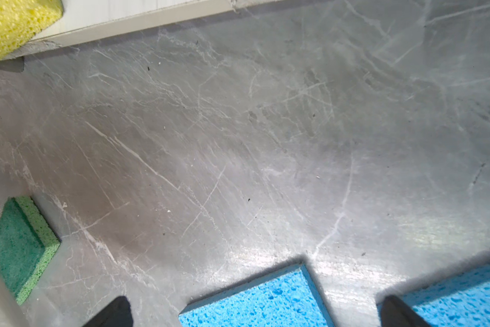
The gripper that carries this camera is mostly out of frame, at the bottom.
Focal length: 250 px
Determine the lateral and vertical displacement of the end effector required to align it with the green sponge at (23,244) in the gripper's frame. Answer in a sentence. It's 25.7 cm left and 10.8 cm down.
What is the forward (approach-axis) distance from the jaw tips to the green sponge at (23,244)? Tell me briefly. Looks like 14.8 cm.
